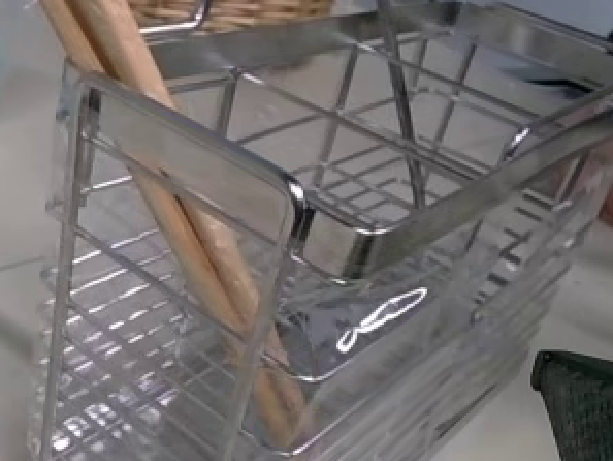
- Distance of pixel column 512, row 11 from the lens?
- 30.7 cm
- How much distance separates the camera from pixel column 157, row 102?
- 15.7 cm
- Calculate the distance from pixel column 221, row 170 to pixel column 574, row 112.
- 11.3 cm
- Need the camera-distance difference: pixel column 597, row 75 minus pixel column 574, row 112.
- 7.5 cm
- Seen from the camera, which is farther off, pixel column 362, row 238 or pixel column 316, row 329?
- Pixel column 316, row 329
- Does the gap between the lens and pixel column 221, row 170 exceed 33 cm? Reply YES or NO.
- NO
- Q: distance between pixel column 362, row 238 and pixel column 316, row 329?
- 3.2 cm
